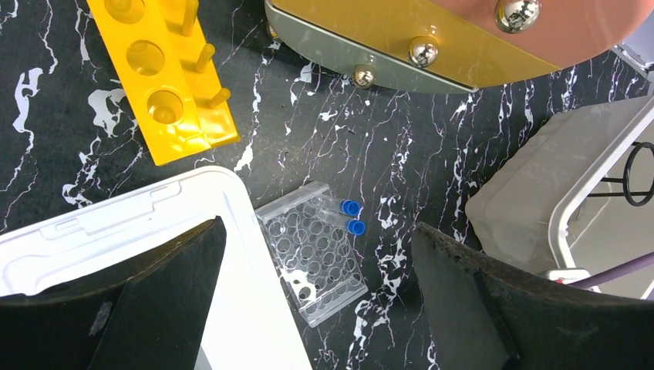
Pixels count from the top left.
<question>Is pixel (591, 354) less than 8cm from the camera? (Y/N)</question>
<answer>Y</answer>
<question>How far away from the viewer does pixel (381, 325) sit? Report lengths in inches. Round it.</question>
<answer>Looks like 17in.</answer>
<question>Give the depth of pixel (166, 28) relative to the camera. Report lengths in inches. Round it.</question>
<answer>Around 8in.</answer>
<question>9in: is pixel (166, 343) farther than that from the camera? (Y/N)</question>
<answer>N</answer>
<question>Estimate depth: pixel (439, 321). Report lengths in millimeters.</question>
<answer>I'd say 115mm.</answer>
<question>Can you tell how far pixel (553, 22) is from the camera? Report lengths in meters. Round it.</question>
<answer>I'd say 0.19m.</answer>
